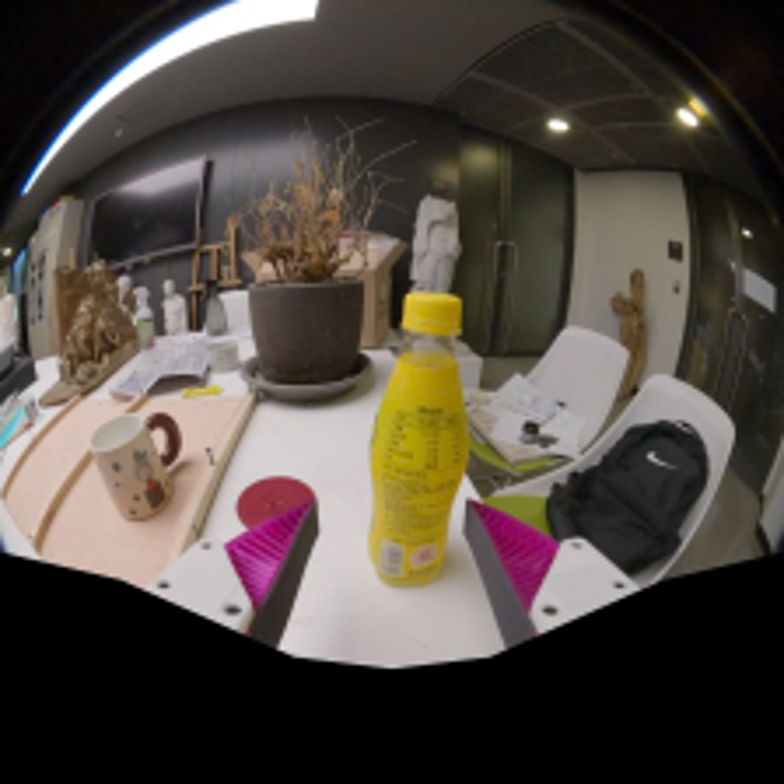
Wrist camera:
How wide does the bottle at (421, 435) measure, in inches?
2.1

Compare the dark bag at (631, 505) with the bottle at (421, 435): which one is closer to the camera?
bottle

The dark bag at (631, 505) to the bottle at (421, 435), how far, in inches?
24.2

